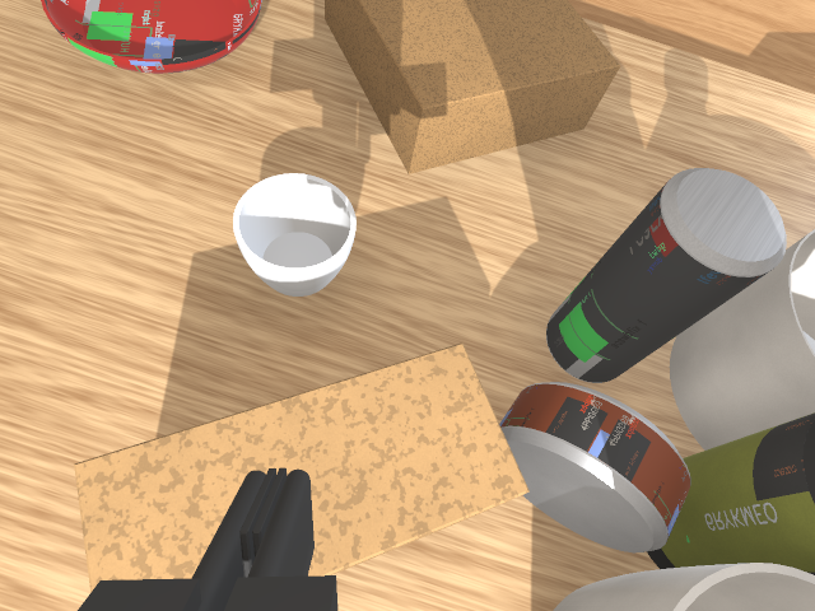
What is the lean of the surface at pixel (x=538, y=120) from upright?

0°.

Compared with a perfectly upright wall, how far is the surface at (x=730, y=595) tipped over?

2°.

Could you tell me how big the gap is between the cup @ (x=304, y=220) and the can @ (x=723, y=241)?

0.12 meters.

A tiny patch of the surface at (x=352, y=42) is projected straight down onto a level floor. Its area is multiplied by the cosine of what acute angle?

90°.

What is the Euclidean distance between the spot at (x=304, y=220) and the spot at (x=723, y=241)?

0.22 meters.

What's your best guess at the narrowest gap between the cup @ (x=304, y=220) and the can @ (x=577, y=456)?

0.11 meters.

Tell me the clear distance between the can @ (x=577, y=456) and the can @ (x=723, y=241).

0.04 meters.

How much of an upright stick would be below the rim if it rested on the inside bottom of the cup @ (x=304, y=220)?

0.04 meters.

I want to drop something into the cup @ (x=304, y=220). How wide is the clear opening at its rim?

0.06 meters.

